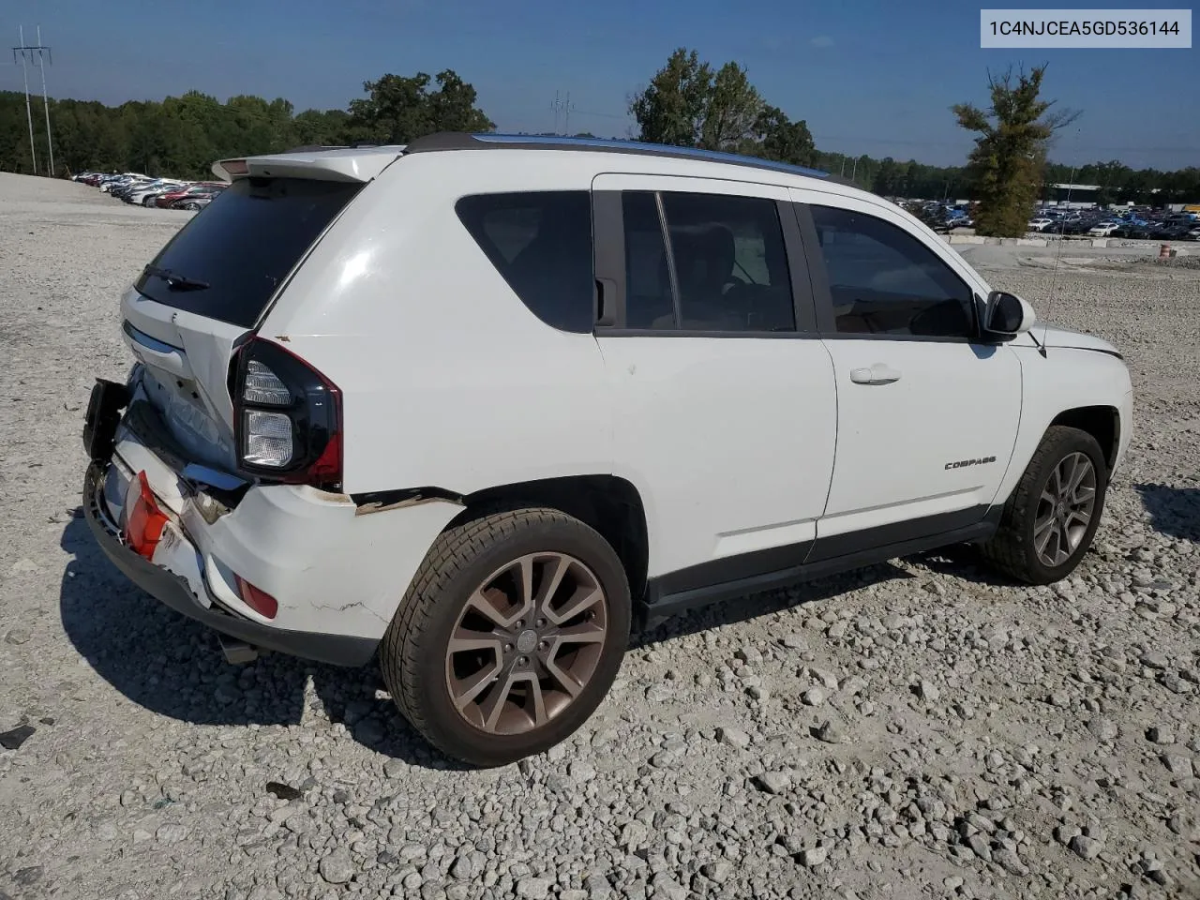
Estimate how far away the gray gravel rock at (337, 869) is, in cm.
283.2
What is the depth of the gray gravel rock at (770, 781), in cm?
331.1
